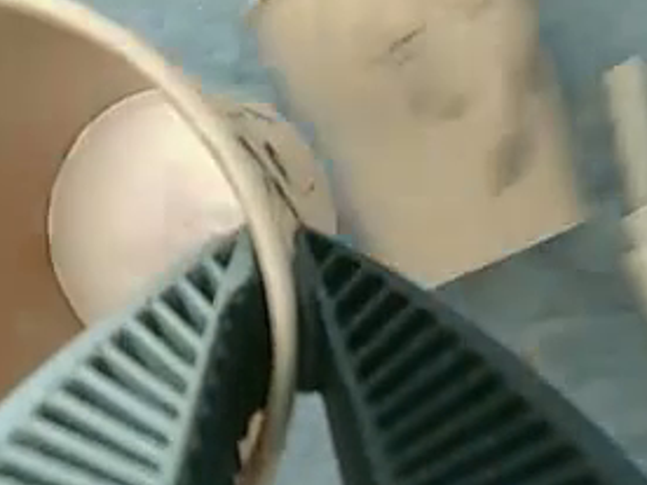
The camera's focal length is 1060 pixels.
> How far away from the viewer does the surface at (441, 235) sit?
0.275 meters
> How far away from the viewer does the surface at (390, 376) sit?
0.108 meters
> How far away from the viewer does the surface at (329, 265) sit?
0.128 meters
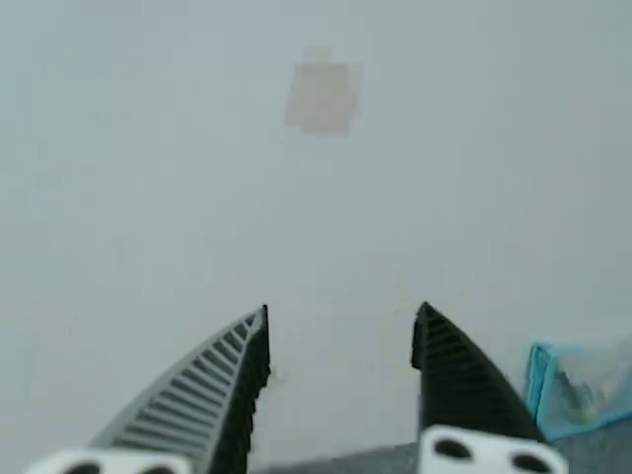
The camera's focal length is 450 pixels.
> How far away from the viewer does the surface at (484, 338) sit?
0.429 meters
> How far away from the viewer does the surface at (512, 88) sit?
0.334 meters
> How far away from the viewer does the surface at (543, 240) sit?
0.403 meters
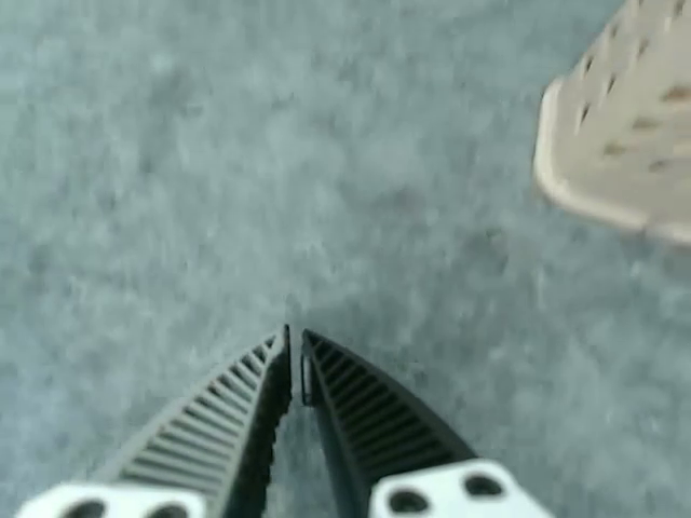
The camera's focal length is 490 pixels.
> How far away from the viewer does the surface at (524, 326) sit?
0.172 meters
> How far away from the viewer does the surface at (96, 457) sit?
0.151 meters
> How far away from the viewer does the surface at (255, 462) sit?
0.091 meters
